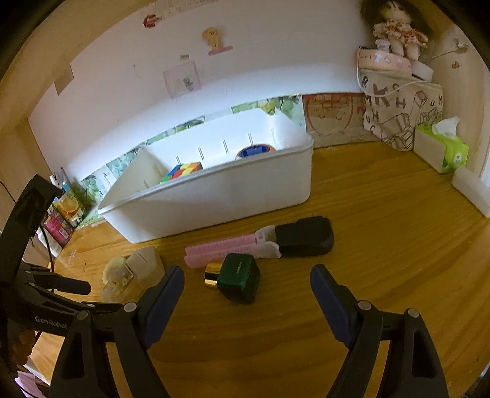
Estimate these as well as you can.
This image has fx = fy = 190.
* **the black adapter width across:** 4 centimetres
* **farther from viewpoint the green gold-capped bottle vs the white bin:** the white bin
* **the white bin seen at column 214, row 199 ↔ the black adapter seen at column 303, row 235 distance:** 11 centimetres
